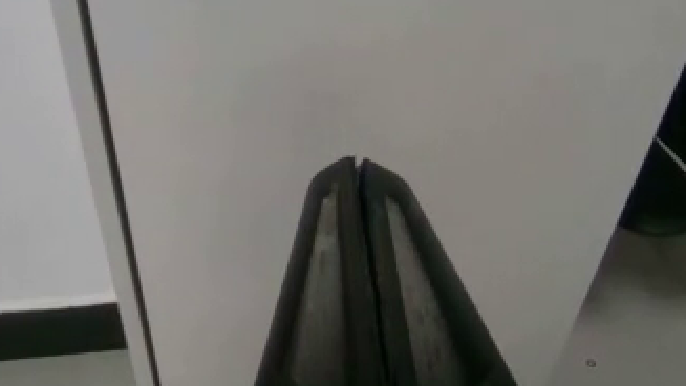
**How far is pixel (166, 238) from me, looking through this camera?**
25.1 centimeters

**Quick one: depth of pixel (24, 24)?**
48.0 centimeters

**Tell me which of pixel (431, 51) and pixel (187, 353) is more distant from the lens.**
Pixel (187, 353)

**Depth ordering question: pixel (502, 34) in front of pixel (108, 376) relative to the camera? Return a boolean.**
True

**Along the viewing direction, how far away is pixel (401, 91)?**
24.3 centimeters

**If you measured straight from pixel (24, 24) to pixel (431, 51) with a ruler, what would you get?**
36.2 centimeters

